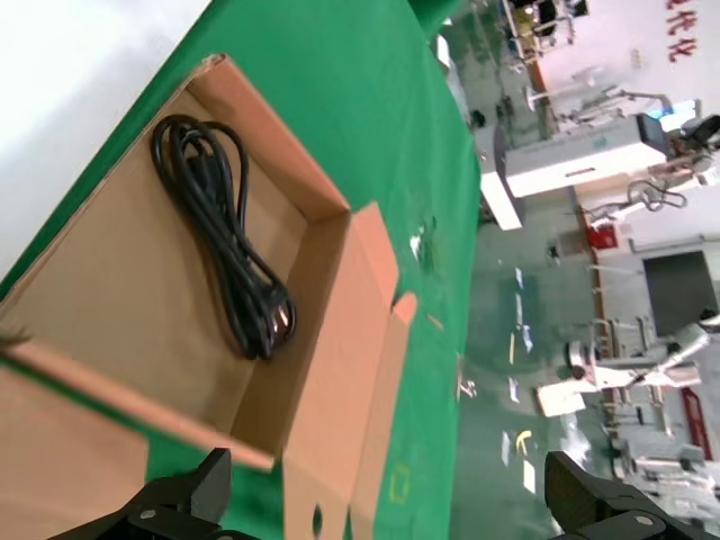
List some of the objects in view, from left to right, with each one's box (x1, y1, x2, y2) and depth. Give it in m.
- brown cardboard box: [0, 56, 416, 539]; 0.281 m
- brown cardboard box: [0, 366, 147, 540]; 0.230 m
- white paper sheet: [0, 0, 209, 279]; 0.276 m
- black cable: [151, 115, 296, 359]; 0.321 m
- white paper sheet: [523, 460, 536, 495]; 3.426 m
- black cable: [582, 180, 688, 219]; 2.797 m

